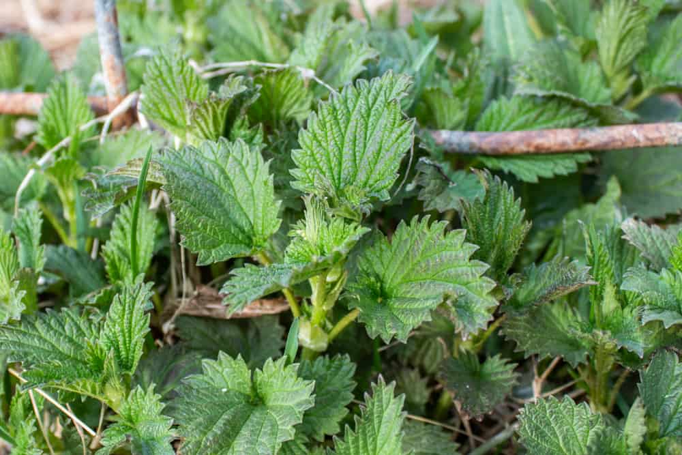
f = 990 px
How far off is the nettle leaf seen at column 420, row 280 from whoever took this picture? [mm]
341 mm
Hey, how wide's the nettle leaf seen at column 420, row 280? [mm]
49 mm
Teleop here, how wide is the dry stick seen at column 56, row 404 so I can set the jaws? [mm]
2 mm
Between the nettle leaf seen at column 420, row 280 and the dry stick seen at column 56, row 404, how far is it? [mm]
139 mm
